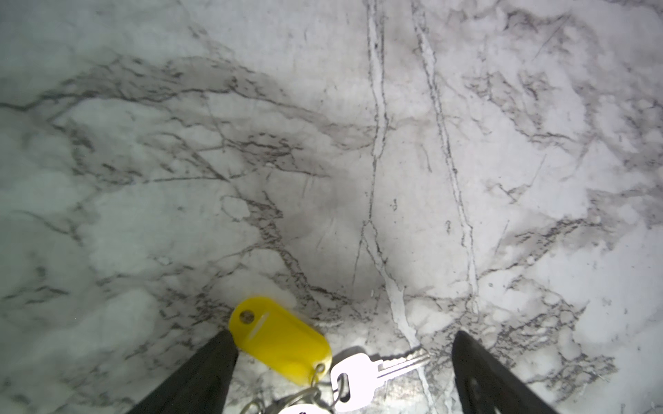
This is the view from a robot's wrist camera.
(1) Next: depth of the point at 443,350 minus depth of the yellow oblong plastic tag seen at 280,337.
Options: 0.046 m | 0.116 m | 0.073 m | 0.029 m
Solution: 0.029 m
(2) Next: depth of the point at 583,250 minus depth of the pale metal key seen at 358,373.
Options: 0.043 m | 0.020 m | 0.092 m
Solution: 0.043 m
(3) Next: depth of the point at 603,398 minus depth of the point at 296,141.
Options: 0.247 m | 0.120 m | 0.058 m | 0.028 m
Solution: 0.058 m
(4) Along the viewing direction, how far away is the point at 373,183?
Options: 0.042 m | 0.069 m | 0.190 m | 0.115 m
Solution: 0.115 m
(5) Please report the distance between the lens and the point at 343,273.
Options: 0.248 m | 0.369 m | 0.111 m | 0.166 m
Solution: 0.111 m
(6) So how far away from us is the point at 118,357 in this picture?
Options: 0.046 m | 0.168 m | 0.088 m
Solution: 0.088 m
